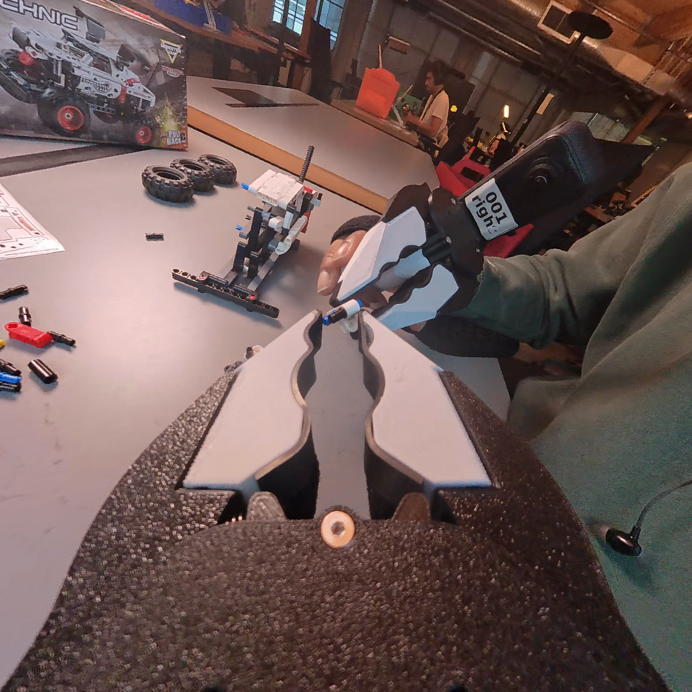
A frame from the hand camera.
The spot at <435, 38> lies at roughly 4535 mm from the camera.
Of the pair the spot at <628, 577> and the spot at <196, 223>, the one farther out is the spot at <196, 223>.
Comparing the spot at <589, 317> with the spot at <173, 340>, the nearer to the camera is the spot at <173, 340>.
The spot at <543, 222> sits 939 mm from the camera.
The distance from the spot at <628, 577> to the spot at <173, 340> is 333 mm.
The spot at <337, 138> lies at roughly 882 mm from the camera.
Straight-line distance, the spot at <589, 317> to the spot at <337, 138>: 861 mm.
The spot at <435, 38> and the spot at <196, 223> sit about 6452 mm from each other.
